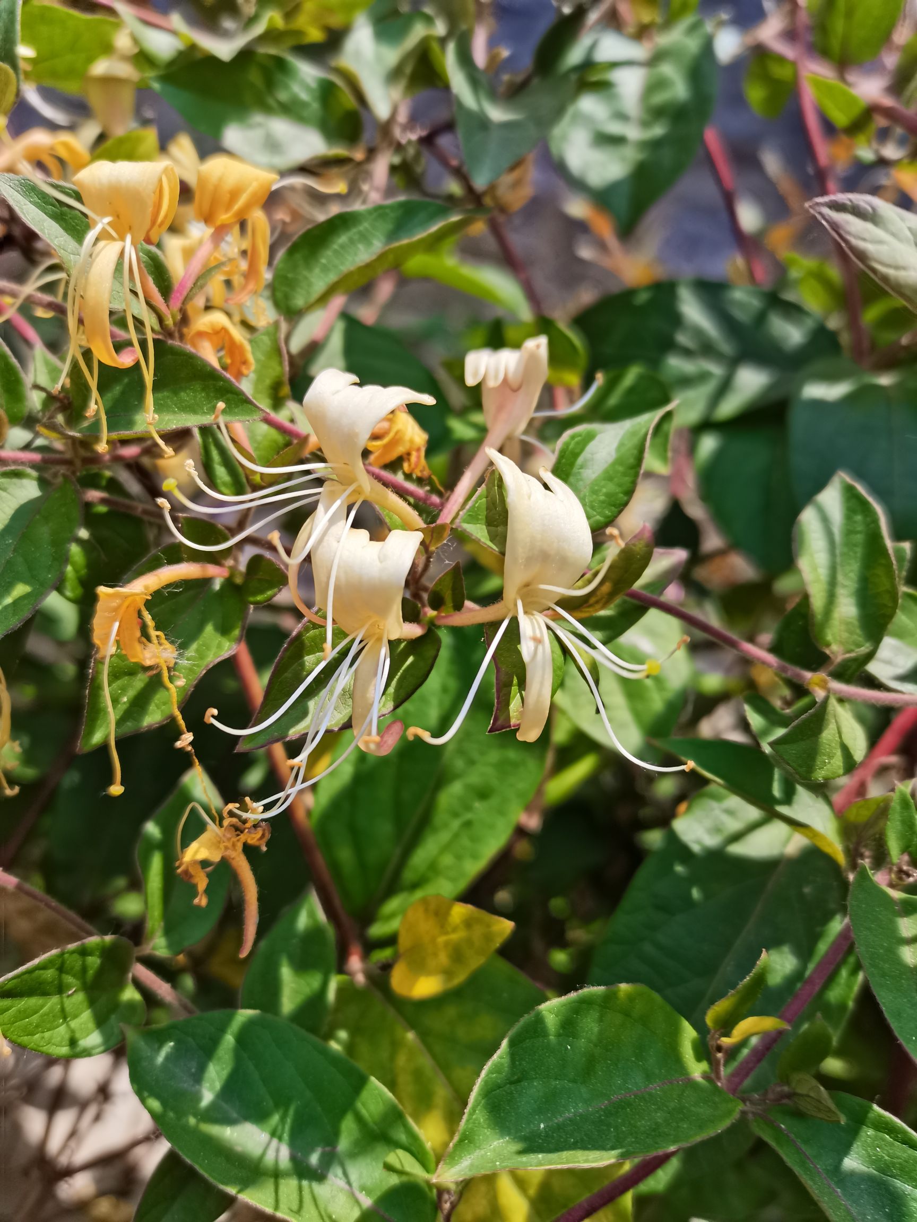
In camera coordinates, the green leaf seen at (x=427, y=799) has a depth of twenty-three centimetres.
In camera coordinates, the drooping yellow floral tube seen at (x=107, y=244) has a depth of seventeen centimetres.
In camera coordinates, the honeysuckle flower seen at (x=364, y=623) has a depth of sixteen centimetres.
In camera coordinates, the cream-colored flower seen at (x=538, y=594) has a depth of seventeen centimetres.
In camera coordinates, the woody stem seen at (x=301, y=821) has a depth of twenty-two centimetres.
